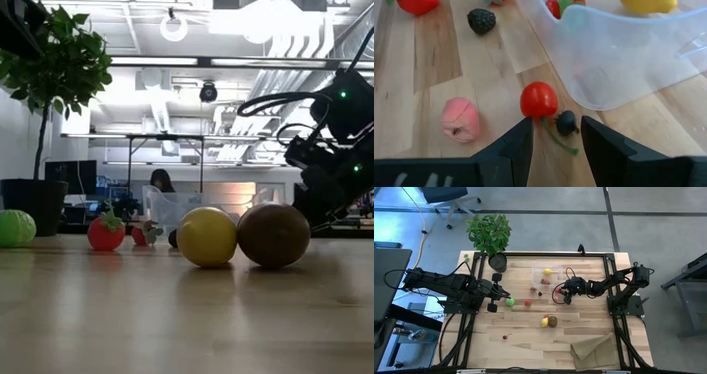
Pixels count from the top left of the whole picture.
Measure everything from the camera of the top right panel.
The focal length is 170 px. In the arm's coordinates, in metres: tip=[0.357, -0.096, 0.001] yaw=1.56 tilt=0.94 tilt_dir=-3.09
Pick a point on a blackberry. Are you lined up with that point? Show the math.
Blackberry: pixel (481, 22)
Spot straight below the gripper: (559, 126)
Error right in the picture ≈ -0.069 m
Error up in the picture ≈ 0.103 m
Picture right, in the arm's axes = (cos(yaw), sin(yaw)) = (cos(1.56), sin(1.56)) = (0.011, 1.000)
Picture up, in the arm's axes = (-sin(yaw), cos(yaw)) = (-1.000, 0.011)
Move = error right · picture right + error up · picture up = -0.069 · (0.011, 1.000) + 0.103 · (-1.000, 0.011) = (-0.104, -0.068) m
New position = tip + move = (0.357, -0.096) + (-0.104, -0.068) = (0.253, -0.164) m
Length of the move = √((-0.104)² + (-0.068)²) = 0.124 m
Lined up (within 0.02 m)? 0.124 ≥ 0.02, so no
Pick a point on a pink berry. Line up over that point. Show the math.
Pink berry: pixel (460, 119)
Spot straight below the gripper: (559, 126)
Error right in the picture ≈ -0.060 m
Error up in the picture ≈ -0.001 m
Picture right, in the arm's axes = (cos(yaw), sin(yaw)) = (cos(1.56), sin(1.56)) = (0.011, 1.000)
Picture up, in the arm's axes = (-sin(yaw), cos(yaw)) = (-1.000, 0.011)
Move = error right · picture right + error up · picture up = -0.060 · (0.011, 1.000) + (-0.001) · (-1.000, 0.011) = (0.000, -0.060) m
New position = tip + move = (0.357, -0.096) + (0.000, -0.060) = (0.357, -0.156) m
Length of the move = √(0.000² + (-0.060)²) = 0.060 m
Lined up before moving (within 0.02 m)? 0.060 ≥ 0.02, so no
